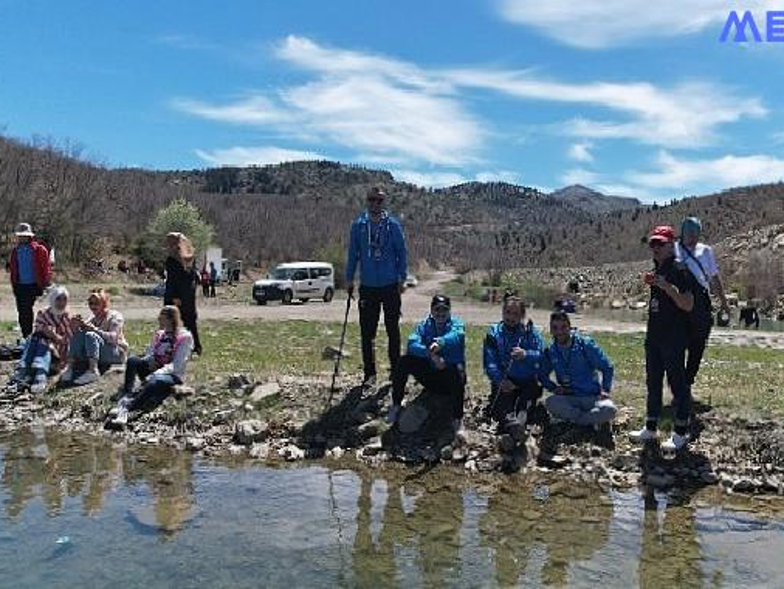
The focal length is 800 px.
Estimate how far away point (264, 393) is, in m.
9.98
